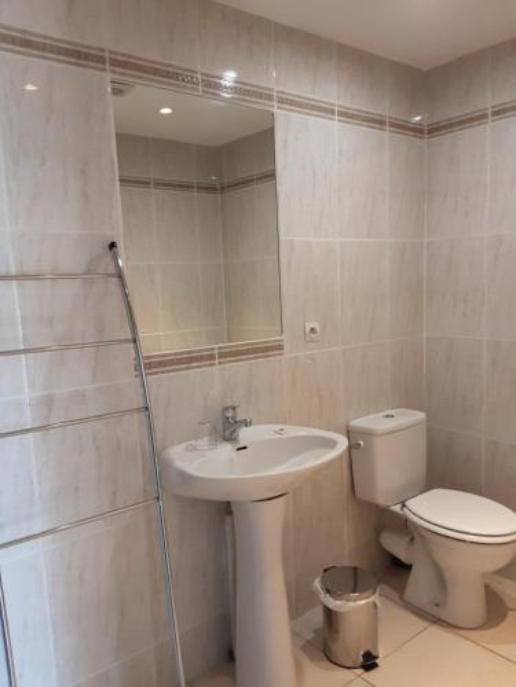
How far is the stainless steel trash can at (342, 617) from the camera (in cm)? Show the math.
Edge pixels: (346, 565), (346, 669)
Real size ≈ 38.7 cm
Size in pixels = 669 - 565 = 104 px
Focal length ≈ 520 px
Distance from the camera = focal length × real size / size in pixels = 520 × 38.7 / 104 = 193.5 cm
